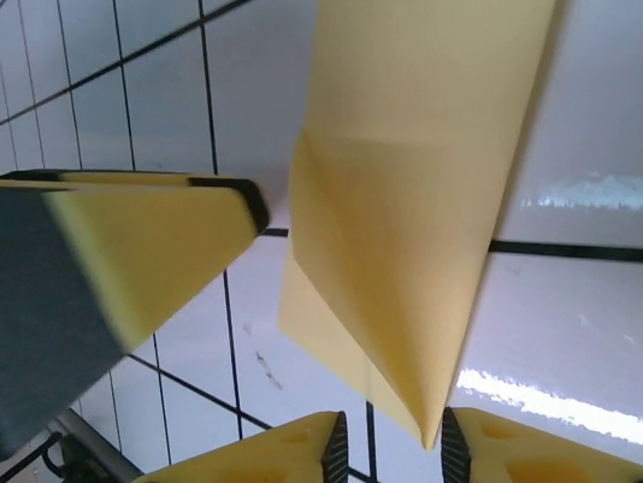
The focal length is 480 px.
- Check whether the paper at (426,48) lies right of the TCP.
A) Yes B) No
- A
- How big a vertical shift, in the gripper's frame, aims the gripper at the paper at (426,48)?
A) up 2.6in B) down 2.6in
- A
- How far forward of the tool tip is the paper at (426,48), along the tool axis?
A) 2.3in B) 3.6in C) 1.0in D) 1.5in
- B
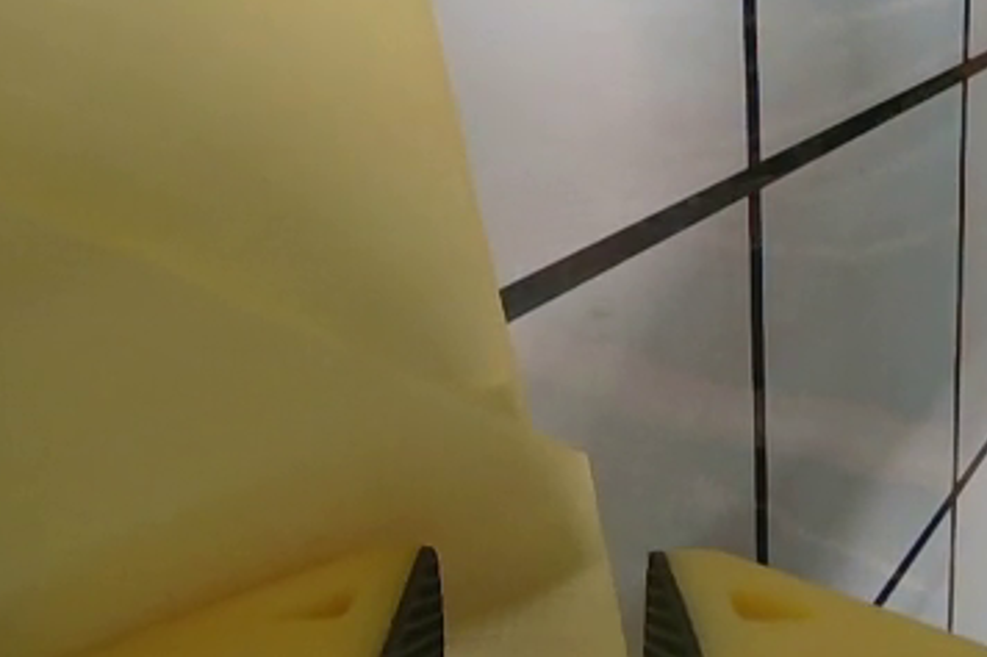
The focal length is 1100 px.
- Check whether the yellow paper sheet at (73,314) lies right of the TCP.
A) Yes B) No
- B
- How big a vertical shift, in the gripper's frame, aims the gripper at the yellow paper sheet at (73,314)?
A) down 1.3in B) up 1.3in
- B
